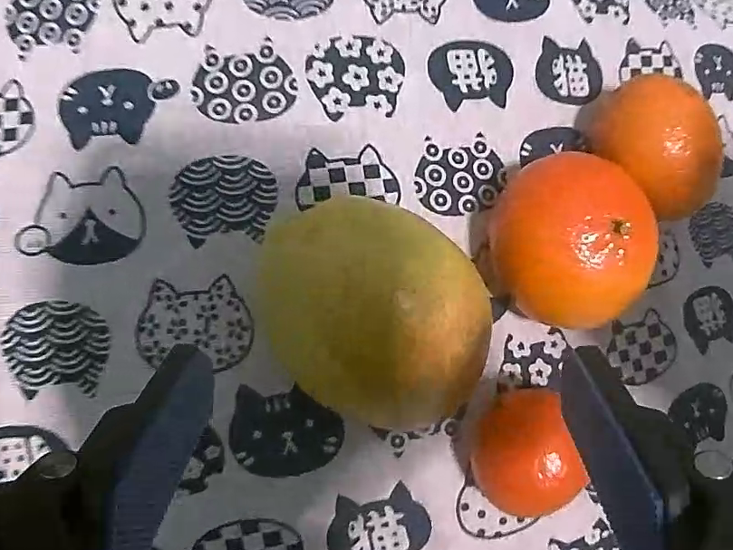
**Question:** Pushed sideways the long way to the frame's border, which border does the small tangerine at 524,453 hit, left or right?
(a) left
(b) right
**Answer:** (a) left

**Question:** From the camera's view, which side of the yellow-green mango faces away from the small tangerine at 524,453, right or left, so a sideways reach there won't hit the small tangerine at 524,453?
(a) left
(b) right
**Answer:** (a) left

